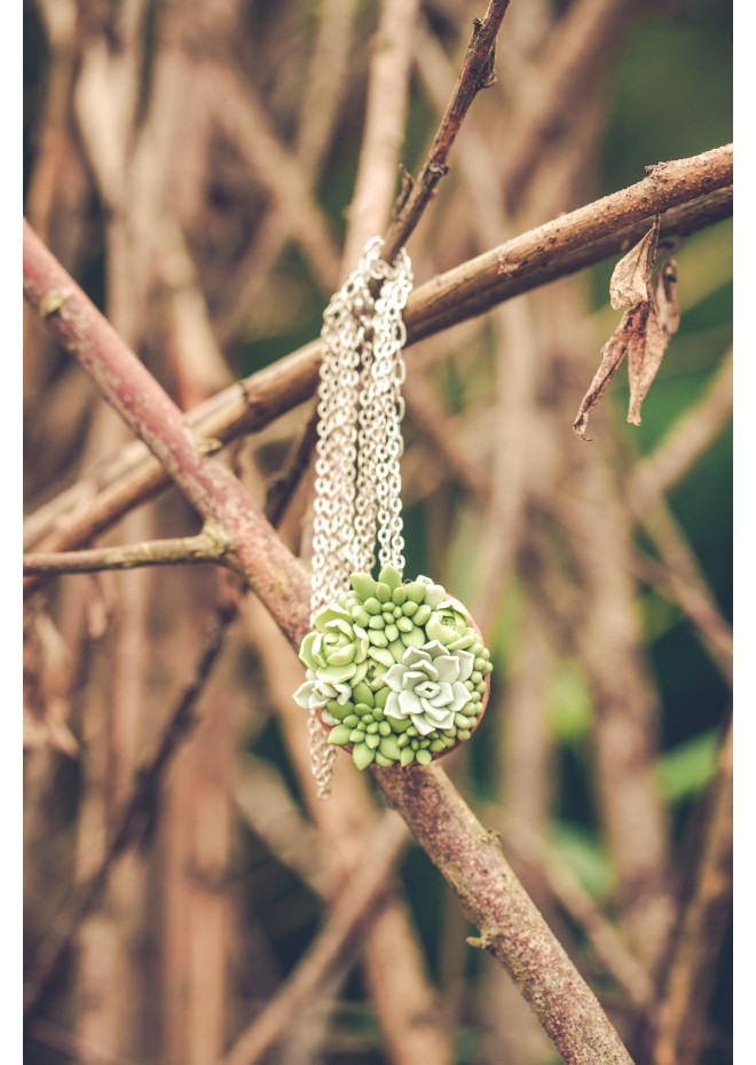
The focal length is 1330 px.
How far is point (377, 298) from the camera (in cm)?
23.9
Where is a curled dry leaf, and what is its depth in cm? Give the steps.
Location: (637, 326)
Opposite edges: (587, 439), (658, 217)
Size in the image = sqrt((658 - 587)**2 + (439 - 217)**2) = 233 px
Real size ~ 3.7 cm
Distance from the camera = focal length * real size / size in the image = 1330 * 3.7 / 233 = 21.1 cm
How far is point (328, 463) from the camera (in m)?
0.24
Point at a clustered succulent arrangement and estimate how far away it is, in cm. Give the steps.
Location: (395, 670)
Opposite edges: (354, 574), (432, 759)
Size in the image = sqrt((432 - 354)**2 + (759 - 574)**2) = 201 px
Real size ~ 3.3 cm
Distance from the camera = focal length * real size / size in the image = 1330 * 3.3 / 201 = 21.8 cm
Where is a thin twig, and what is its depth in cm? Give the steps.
Location: (420, 320)
Opposite edges: (25, 537), (730, 159)
Size in the image = sqrt((730 - 25)**2 + (537 - 159)**2) = 800 px
Real size ~ 14.5 cm
Distance from the camera = focal length * real size / size in the image = 1330 * 14.5 / 800 = 24.1 cm
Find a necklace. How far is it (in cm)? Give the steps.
Location: (363, 617)
Opposite edges: (363, 251), (391, 764)
Size in the image = sqrt((391 - 363)**2 + (764 - 251)**2) = 514 px
Real size ~ 8.6 cm
Distance from the camera = focal length * real size / size in the image = 1330 * 8.6 / 514 = 22.3 cm
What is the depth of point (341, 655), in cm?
21.3
